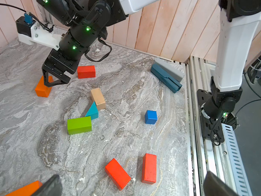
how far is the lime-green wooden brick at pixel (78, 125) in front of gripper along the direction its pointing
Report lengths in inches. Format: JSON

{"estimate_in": 9.5}

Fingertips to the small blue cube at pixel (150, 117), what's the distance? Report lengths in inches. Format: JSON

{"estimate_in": 13.4}

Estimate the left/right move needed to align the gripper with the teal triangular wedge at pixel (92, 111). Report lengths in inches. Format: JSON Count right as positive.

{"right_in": -4.4}

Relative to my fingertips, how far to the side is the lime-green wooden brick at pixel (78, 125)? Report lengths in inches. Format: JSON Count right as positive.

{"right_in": -5.5}

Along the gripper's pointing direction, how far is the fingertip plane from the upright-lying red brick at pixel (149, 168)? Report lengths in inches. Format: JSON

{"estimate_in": 6.8}

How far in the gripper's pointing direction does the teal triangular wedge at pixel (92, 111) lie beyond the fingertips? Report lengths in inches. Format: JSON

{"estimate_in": 11.1}

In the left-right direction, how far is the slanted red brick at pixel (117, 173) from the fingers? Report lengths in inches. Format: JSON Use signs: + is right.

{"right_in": -1.3}

